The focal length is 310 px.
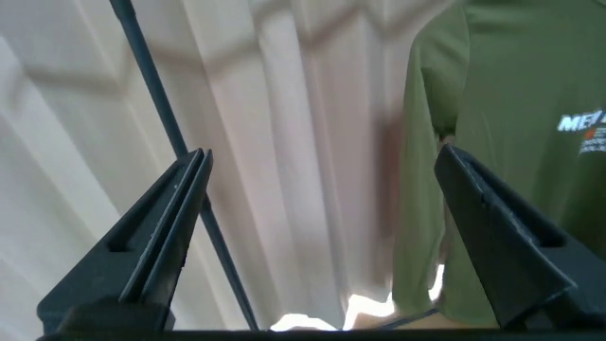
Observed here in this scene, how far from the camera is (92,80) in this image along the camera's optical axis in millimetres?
537

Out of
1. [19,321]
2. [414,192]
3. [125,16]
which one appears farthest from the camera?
[19,321]

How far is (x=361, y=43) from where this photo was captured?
0.60 metres

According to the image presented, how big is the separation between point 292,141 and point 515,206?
0.52m

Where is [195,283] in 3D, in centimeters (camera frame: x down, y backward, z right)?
(33.2, -88.1, -30.5)

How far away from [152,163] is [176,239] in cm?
61.9

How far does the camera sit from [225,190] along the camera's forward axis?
0.73 meters

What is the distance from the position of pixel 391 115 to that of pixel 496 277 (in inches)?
25.22

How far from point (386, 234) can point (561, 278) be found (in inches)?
32.97

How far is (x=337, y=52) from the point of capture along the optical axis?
625mm

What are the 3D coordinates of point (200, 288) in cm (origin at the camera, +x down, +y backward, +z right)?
(35.6, -90.7, -30.0)

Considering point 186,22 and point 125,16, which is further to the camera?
point 186,22

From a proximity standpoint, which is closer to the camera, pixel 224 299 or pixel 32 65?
pixel 32 65

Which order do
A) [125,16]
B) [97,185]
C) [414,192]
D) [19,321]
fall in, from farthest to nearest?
[19,321]
[97,185]
[414,192]
[125,16]

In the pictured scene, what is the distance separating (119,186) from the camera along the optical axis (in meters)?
0.63

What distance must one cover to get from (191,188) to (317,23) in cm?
54.6

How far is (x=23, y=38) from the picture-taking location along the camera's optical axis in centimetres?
45.5

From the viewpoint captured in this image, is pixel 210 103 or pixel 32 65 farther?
pixel 210 103

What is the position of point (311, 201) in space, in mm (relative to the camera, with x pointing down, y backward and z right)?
(77, -721, 24)

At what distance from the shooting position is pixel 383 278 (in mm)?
1026

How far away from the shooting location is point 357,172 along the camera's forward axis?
775mm

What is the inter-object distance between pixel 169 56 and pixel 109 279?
1.742ft

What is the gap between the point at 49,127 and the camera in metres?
0.53
